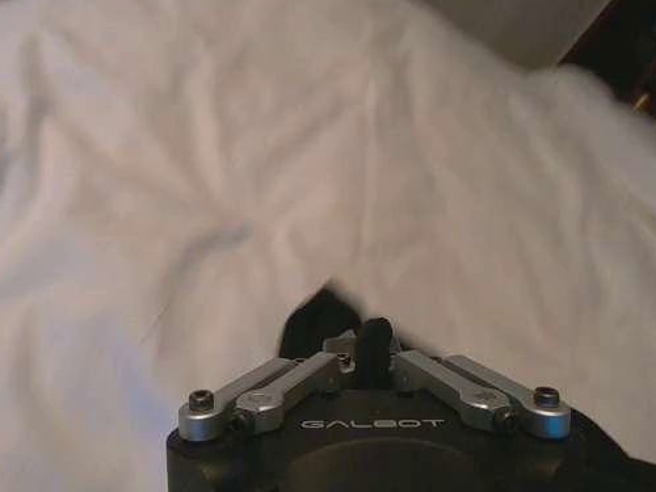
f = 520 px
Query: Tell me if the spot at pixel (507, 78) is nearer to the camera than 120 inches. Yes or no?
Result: yes
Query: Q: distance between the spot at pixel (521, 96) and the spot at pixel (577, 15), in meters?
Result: 2.585 meters
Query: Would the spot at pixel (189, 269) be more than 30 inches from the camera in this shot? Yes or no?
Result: no
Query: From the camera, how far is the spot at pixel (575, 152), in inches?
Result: 38.9 inches
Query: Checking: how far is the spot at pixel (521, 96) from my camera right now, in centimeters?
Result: 118.7 centimeters
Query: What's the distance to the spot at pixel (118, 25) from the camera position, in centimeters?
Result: 50.8 centimeters
